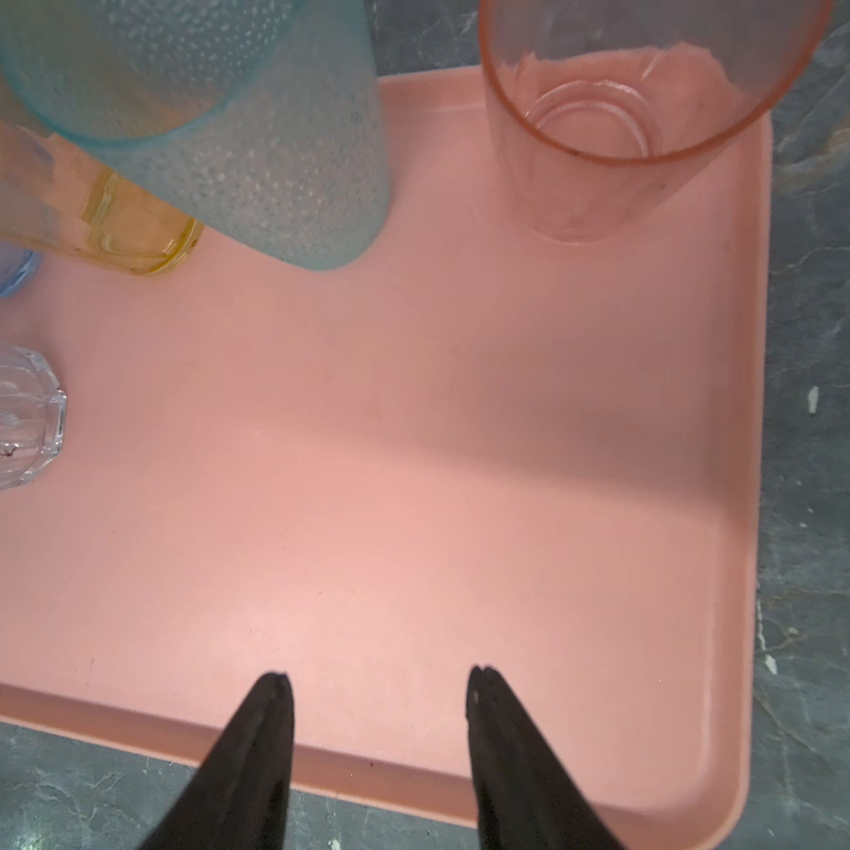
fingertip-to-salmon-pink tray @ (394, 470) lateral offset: right: 1.0 cm
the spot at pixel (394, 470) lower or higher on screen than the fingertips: higher
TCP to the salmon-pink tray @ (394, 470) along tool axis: 10.8 cm
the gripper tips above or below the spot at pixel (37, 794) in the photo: above
